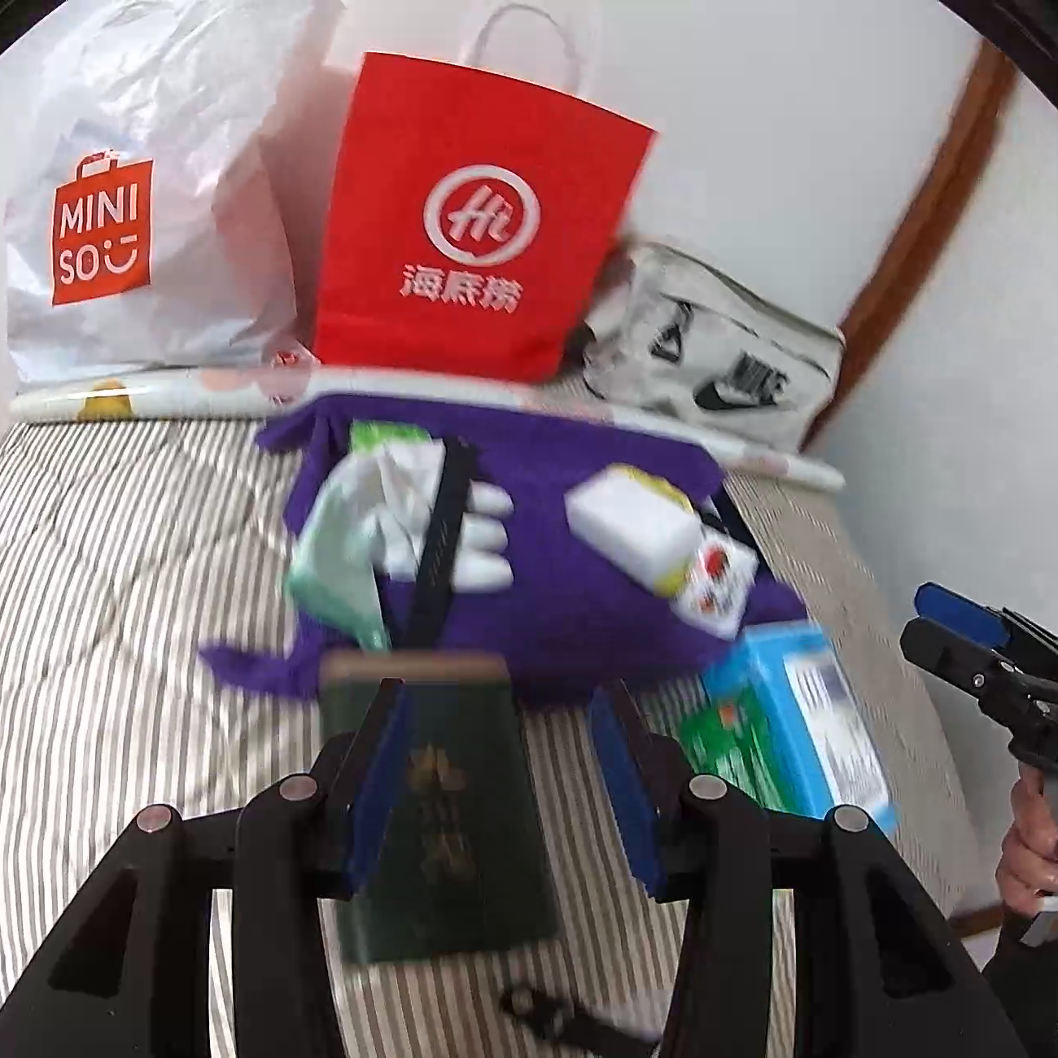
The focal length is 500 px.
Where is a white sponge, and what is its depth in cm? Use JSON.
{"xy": [648, 534], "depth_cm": 29.4}
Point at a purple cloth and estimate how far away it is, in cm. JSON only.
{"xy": [571, 626], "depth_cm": 29.9}
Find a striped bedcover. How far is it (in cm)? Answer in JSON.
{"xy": [177, 560], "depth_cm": 24.9}
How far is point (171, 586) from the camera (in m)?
0.238
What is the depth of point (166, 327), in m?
0.257
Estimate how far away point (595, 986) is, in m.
0.177
